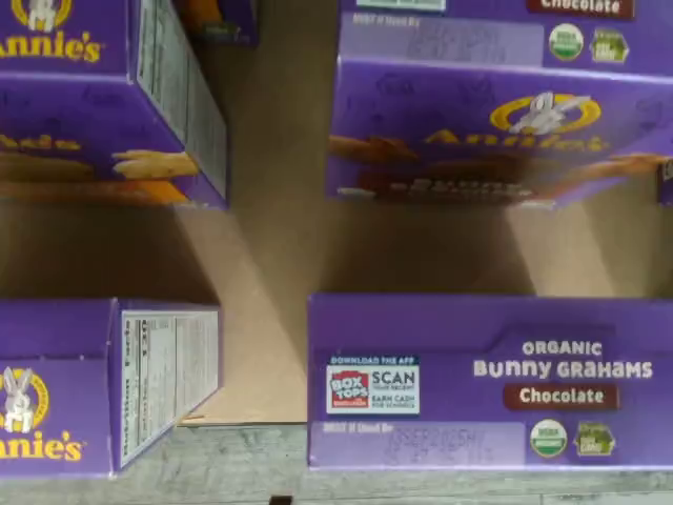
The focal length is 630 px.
Point column 485, row 115 has a depth from the camera of two hundred eleven millimetres.
The distance between the lens and point column 405, row 78 is one hundred eighty-seven millimetres.
Straight-line distance, point column 116, row 73 to point column 84, row 217: two hundred eight millimetres.
The distance of point column 553, row 364 from point column 405, row 78 is about ninety-one millimetres.
Looking through the camera, point column 116, row 73 is about one hundred seventy-three millimetres away.
